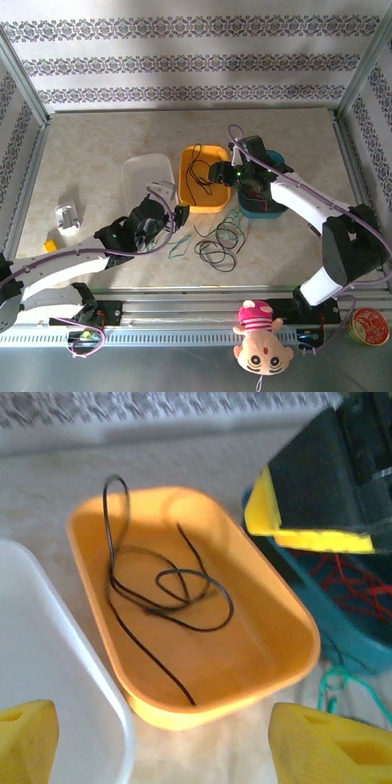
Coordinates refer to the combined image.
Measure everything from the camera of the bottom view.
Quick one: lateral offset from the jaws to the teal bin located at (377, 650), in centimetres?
16.8 cm right.

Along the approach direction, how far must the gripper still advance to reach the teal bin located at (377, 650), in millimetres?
145 mm.

